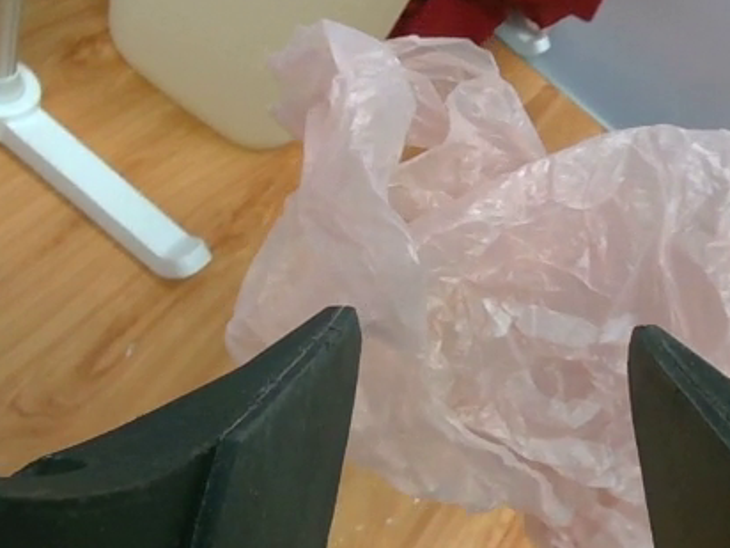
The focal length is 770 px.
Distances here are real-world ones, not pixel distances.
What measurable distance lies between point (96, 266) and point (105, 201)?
4.5cm

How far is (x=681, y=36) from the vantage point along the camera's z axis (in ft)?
2.543

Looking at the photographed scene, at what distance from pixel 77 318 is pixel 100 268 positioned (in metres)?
0.040

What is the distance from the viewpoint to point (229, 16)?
0.526 meters

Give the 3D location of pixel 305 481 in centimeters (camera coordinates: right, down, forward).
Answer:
(-0.8, 3.0, 11.5)

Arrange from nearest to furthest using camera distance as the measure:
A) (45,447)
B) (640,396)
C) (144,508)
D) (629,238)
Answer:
(144,508)
(640,396)
(629,238)
(45,447)

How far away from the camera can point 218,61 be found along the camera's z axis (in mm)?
564

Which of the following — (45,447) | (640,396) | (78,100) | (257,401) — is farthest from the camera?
(78,100)

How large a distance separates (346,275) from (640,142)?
0.091 metres

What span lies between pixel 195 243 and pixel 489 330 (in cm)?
38.9

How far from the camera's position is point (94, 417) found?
1.660 ft

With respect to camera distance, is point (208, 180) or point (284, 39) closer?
point (284, 39)

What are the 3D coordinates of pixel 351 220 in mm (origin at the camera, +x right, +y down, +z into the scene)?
(-2, -13, 181)

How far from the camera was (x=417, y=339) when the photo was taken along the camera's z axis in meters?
0.189

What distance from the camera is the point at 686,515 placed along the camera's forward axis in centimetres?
9.7

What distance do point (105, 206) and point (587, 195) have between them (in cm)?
42.3

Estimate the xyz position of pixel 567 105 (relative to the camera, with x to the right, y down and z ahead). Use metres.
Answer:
(0.225, -0.187, 0.820)

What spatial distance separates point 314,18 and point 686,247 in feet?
1.206

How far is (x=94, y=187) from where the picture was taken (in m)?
0.556

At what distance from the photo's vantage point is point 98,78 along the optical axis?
0.625m

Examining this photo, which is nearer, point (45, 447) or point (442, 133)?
point (442, 133)

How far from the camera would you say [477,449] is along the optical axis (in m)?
0.209

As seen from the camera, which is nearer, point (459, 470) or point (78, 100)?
point (459, 470)
